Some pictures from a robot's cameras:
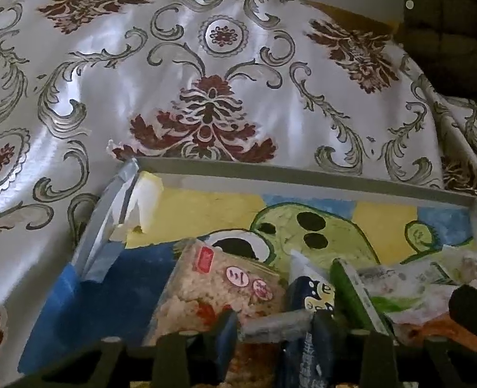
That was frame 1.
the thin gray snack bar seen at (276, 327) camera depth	14.9 cm
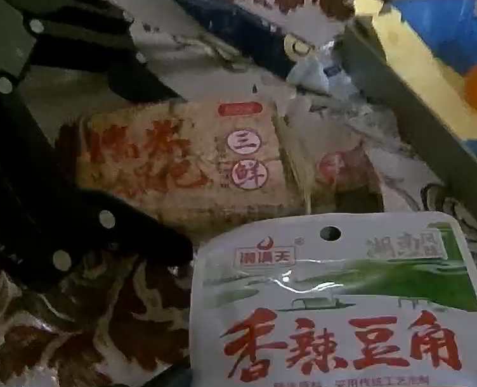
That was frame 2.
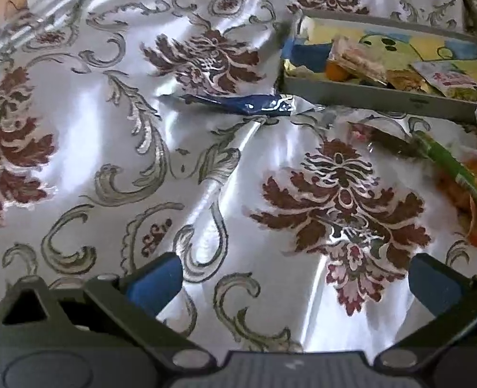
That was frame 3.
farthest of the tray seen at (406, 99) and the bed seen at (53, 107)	the tray
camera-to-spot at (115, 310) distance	8.1 cm
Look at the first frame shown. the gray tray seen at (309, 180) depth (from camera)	32.0 cm
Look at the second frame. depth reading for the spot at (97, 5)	21.7 cm
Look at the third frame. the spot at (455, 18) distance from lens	55.6 cm
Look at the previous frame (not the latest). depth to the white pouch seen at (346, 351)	11.4 cm
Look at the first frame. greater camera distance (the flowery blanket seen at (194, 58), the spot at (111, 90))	the flowery blanket seen at (194, 58)
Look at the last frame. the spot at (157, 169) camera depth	30.6 cm
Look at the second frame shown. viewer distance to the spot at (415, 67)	27.0 cm
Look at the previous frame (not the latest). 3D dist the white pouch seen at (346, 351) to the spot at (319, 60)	19.8 cm
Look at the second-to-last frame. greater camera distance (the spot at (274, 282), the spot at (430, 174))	the spot at (430, 174)
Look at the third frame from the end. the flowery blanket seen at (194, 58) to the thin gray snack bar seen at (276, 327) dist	34.1 cm
